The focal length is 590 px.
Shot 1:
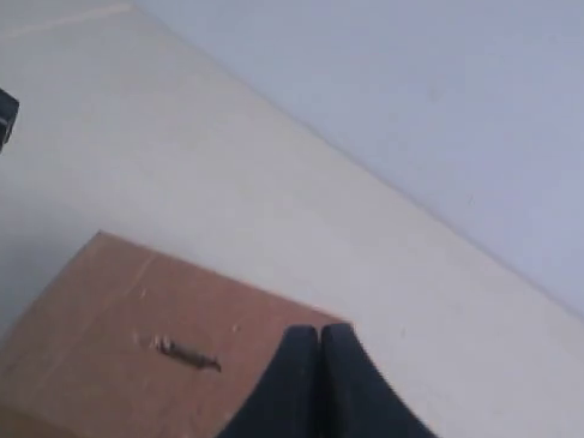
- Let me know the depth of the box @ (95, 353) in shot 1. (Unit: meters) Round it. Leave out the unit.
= 0.35
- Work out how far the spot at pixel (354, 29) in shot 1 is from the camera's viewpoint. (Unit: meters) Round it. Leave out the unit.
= 0.59
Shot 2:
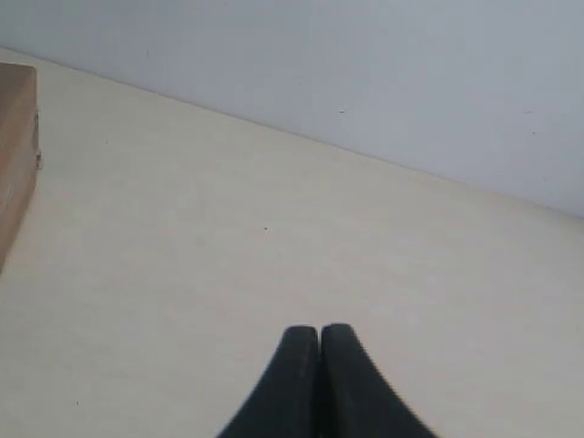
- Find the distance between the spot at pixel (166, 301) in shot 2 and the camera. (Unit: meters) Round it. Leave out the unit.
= 0.41
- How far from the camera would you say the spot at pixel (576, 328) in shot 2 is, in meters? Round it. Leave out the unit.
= 0.48
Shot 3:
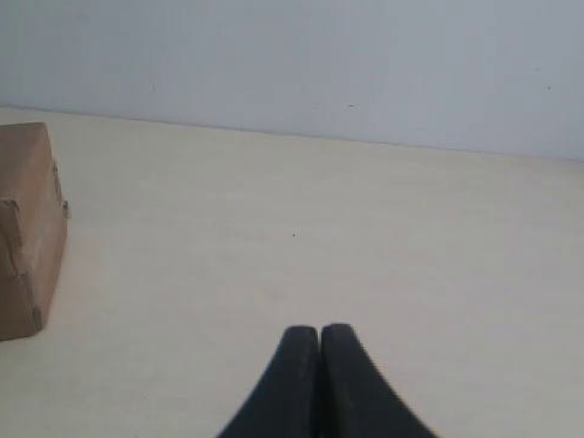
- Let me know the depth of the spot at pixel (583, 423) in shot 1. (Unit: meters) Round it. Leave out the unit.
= 0.51
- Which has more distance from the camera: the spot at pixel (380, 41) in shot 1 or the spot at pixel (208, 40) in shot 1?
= spot at pixel (208, 40) in shot 1
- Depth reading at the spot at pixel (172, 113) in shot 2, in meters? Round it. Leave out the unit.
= 0.67
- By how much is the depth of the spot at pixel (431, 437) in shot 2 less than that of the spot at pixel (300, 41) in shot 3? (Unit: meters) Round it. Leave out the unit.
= 0.56
